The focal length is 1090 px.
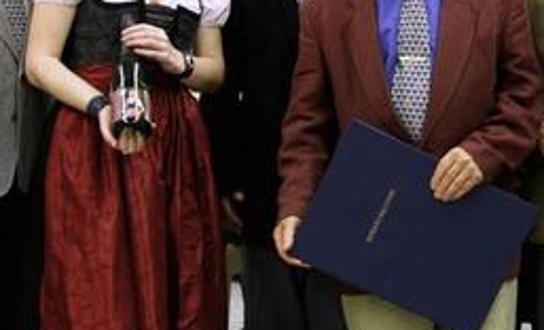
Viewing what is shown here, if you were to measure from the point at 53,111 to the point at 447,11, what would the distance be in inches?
37.8

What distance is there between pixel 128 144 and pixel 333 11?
0.54 m

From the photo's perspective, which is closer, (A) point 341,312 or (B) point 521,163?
(B) point 521,163

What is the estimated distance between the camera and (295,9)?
9.09ft

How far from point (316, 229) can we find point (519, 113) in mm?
485

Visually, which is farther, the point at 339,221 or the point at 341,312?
the point at 341,312

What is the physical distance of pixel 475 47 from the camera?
2235mm

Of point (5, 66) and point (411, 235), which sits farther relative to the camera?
point (5, 66)

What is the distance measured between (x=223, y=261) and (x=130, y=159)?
35 cm

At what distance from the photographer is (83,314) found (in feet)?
8.20

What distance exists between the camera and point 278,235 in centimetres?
234

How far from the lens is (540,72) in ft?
7.56

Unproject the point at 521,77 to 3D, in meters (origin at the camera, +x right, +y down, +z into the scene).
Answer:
(0.53, -0.18, 2.26)

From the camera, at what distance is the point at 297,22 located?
2.76 meters

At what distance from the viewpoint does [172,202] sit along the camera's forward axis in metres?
2.56

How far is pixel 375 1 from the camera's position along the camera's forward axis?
2.33 meters

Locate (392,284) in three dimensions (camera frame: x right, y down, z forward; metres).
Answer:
(0.25, 0.24, 2.22)

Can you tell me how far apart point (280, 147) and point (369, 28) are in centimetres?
42

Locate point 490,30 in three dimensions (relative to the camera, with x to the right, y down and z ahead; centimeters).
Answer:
(46, -28, 225)

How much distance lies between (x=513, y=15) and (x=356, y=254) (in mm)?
609

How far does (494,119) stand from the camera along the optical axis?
2.23 meters
